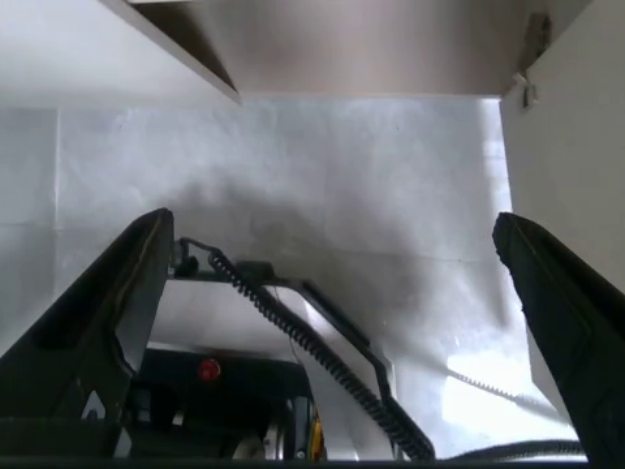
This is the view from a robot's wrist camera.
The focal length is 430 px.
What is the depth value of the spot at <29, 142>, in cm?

The depth is 79.2 cm.

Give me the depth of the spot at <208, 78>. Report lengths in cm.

The camera is 54.3 cm from the spot at <208, 78>.

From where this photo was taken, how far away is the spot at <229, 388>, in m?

The depth is 0.571 m.

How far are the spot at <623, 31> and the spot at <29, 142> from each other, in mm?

Somewhere around 896 mm.

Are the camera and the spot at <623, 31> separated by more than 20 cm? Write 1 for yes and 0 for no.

1

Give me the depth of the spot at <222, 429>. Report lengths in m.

It's 0.559 m away.

